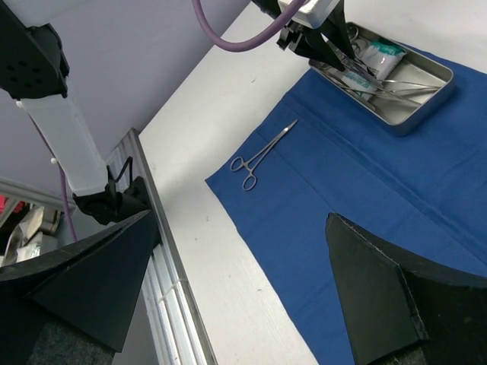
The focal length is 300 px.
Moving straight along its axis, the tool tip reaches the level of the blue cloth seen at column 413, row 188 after 0.131 m.
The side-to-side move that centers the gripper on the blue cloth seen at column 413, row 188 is 0.192 m to the right.
